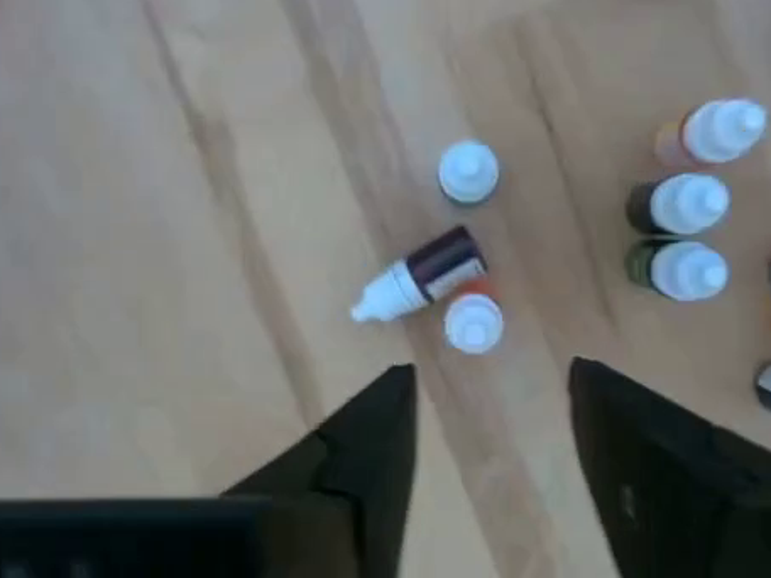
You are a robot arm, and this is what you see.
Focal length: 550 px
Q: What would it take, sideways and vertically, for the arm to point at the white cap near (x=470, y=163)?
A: left by 0.1 cm, up by 3.4 cm
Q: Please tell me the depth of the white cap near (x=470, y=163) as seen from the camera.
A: 15.3 cm
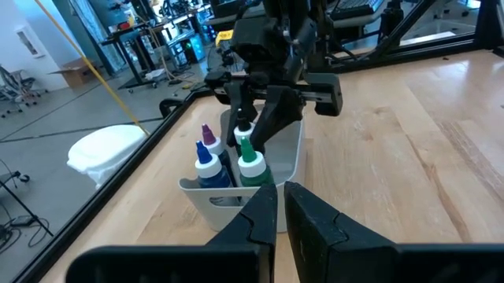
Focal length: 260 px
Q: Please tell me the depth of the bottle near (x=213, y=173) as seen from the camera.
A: 28.1 cm
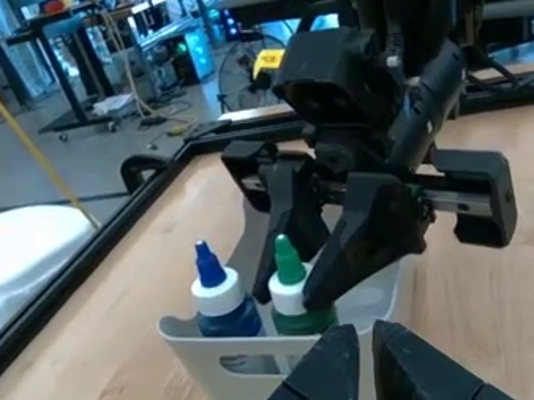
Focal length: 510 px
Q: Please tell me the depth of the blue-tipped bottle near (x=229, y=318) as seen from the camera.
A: 28.2 cm
